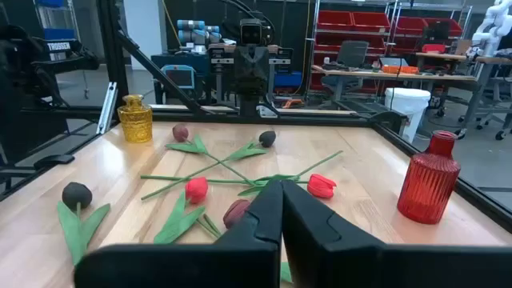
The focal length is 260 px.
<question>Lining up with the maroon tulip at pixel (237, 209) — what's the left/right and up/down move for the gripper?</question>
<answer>Left 37 millimetres and down 142 millimetres</answer>
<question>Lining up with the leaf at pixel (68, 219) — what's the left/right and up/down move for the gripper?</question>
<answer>Left 238 millimetres and down 136 millimetres</answer>
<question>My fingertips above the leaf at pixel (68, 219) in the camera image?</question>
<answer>Yes</answer>
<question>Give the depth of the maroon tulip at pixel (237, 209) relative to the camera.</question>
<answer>~340 millimetres</answer>
